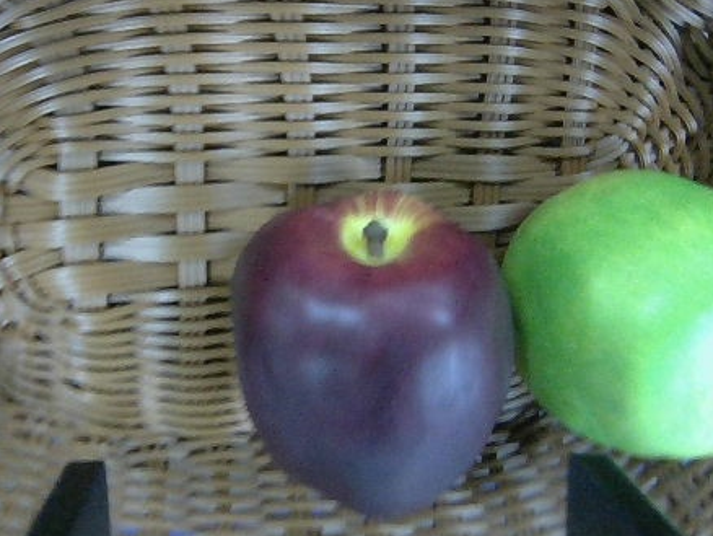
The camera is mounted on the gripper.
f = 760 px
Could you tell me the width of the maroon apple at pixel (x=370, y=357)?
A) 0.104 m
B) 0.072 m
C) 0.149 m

B

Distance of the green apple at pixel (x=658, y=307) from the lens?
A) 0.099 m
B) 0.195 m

B

